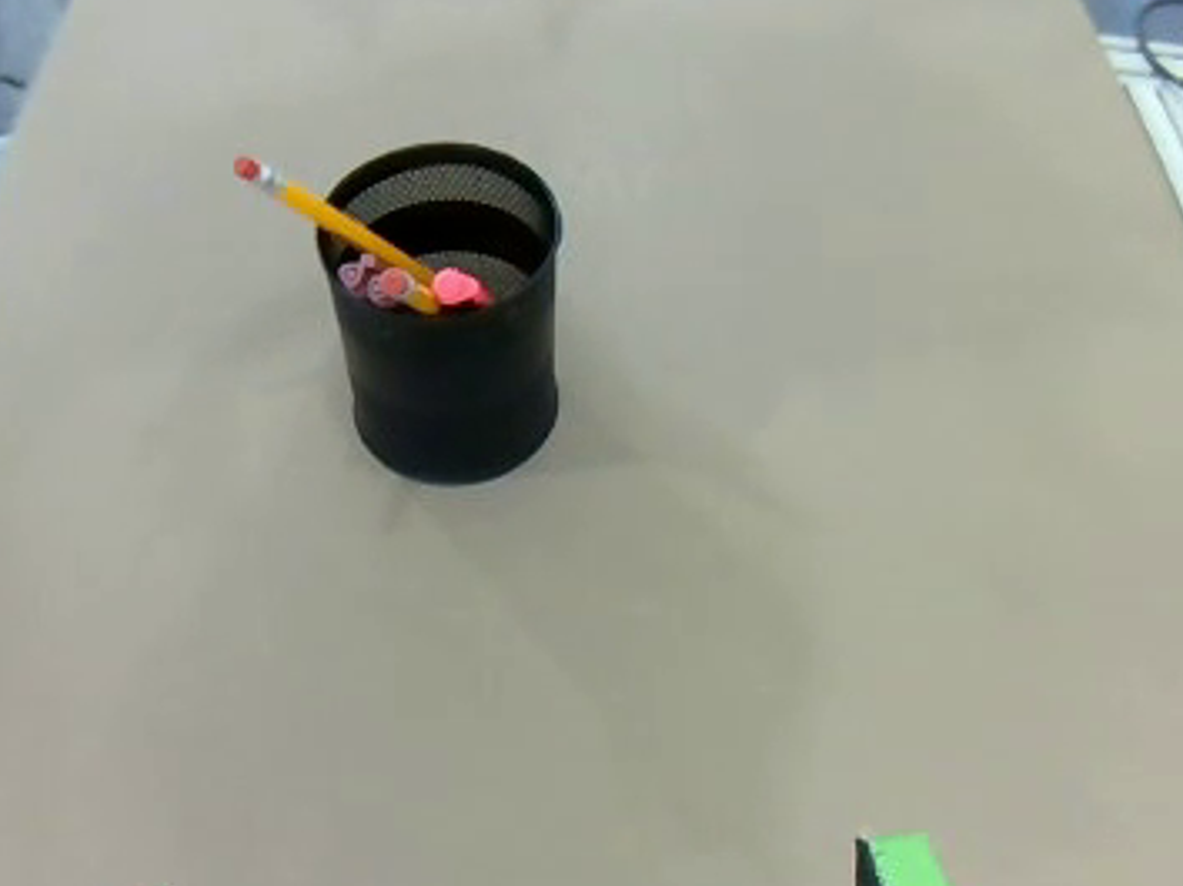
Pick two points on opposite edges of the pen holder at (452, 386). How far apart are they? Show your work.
Real size: about 12.4 cm
Edges: (439, 145), (439, 479)
Size in pixels = 479 - 145 = 334 px
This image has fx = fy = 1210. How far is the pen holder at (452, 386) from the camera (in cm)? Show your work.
Depth = focal length * real size / size in pixels = 1210 * 12.4 / 334 = 44.9 cm
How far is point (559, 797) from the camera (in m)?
0.403
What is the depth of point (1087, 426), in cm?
46.7
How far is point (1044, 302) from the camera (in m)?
0.499
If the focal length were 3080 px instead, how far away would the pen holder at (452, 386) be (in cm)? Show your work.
Depth = focal length * real size / size in pixels = 3080 * 12.4 / 334 = 114.3 cm
